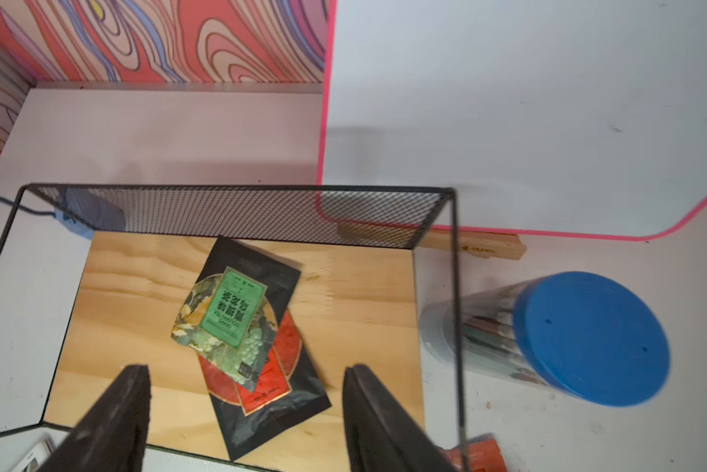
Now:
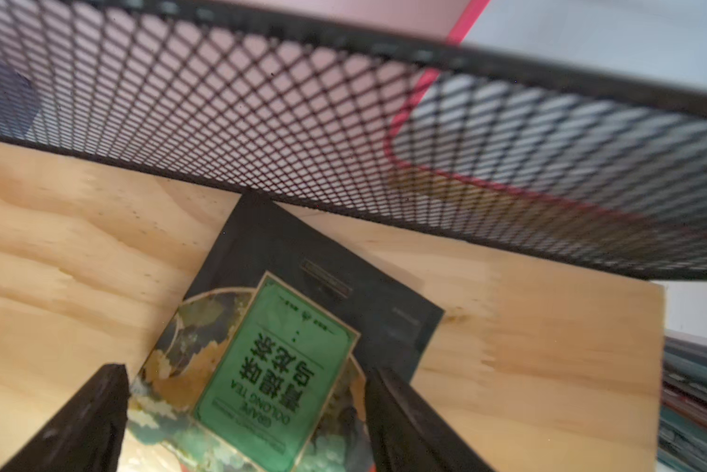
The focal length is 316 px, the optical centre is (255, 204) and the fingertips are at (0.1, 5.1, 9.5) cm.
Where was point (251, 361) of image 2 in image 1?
[222, 302]
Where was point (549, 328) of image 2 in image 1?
[357, 276]
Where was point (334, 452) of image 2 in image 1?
[257, 335]
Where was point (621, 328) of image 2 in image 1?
[392, 272]
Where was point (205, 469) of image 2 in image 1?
[204, 350]
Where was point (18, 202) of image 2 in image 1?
[130, 254]
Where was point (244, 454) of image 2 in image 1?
[220, 340]
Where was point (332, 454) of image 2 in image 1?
[256, 336]
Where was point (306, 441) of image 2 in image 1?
[245, 332]
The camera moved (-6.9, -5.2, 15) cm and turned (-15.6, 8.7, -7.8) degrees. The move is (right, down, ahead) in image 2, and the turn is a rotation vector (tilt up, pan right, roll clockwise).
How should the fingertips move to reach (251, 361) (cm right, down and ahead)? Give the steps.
In image 1: (222, 302)
Lens distortion: small
Corrected for the turn = (222, 302) rotated by (15.6, -8.7, 7.8) degrees = (168, 206)
Shift in y = 206 - 361 = -155 px
Pixels from centre = 206 - 204 = 2 px
Depth = (focal length × move down - pixels from centre × move ahead) / shift = (316 × (-5.2) - 2 × 15) / (-155) = (-1643.2 - 30) / (-155) = -1673.2 / (-155) = 10.8 cm
Right of the camera ≈ -0.1 cm
Down from the camera ≈ 5.0 cm
Offset = (right, down, depth) - fingertips = (-0.1, 5.0, 10.8) - (0.1, 5.1, 9.5) = (-0.2, -0.1, 1.3) cm
Between the fingers? maybe
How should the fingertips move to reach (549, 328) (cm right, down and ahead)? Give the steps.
In image 1: (357, 276)
Lens distortion: small
Corrected for the turn = (357, 276) rotated by (15.6, -8.7, 7.8) degrees = (300, 197)
Shift in x = 300 - 549 = -249 px
Pixels from centre = 300 - 255 = 45 px
Depth = (focal length × move right - pixels from centre × move ahead) / shift = (316 × (-6.9) - 45 × 15) / (-249) = (-2180.4 - 675) / (-249) = -2855.4 / (-249) = 11.5 cm
Right of the camera ≈ 10.8 cm
Down from the camera ≈ 4.2 cm
Offset = (right, down, depth) - fingertips = (10.8, 4.2, 11.5) - (0.1, 5.1, 9.5) = (10.7, -0.9, 2.0) cm
Between the fingers? no
